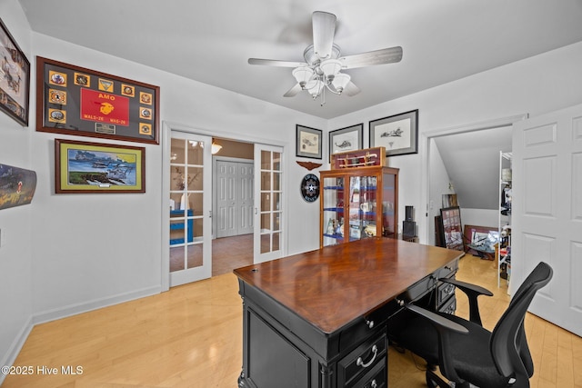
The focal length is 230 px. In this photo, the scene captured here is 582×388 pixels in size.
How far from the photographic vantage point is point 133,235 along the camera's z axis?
262cm

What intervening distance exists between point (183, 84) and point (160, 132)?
0.68 meters

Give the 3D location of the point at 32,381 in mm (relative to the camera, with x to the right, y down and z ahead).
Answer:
(-1681, 1217, 1523)

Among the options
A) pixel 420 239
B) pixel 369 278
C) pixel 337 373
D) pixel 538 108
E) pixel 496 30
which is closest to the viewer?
pixel 337 373

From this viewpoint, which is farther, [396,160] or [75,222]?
[396,160]

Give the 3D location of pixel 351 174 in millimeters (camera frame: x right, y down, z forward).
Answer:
(954, -316, 3701)

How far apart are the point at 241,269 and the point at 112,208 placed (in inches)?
76.9

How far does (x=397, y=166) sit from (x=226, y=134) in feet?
8.48

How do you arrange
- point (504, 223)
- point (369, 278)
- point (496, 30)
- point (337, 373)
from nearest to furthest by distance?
point (337, 373), point (369, 278), point (496, 30), point (504, 223)

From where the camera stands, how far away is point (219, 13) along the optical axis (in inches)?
73.0

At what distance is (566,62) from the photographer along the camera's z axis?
7.27ft

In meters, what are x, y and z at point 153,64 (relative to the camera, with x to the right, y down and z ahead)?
(-1.55, -1.46, 2.65)

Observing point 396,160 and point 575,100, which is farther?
point 396,160

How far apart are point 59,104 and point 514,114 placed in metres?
4.59

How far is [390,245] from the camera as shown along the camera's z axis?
81.4 inches

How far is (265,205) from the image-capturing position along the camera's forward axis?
3887mm

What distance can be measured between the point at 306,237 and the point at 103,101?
3409 millimetres

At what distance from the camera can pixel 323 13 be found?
151 centimetres

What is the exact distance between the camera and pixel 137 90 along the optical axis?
261cm

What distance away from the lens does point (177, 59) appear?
8.29 ft

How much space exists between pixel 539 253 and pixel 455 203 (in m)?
2.55

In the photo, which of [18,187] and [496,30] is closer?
[18,187]

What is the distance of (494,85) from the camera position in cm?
264
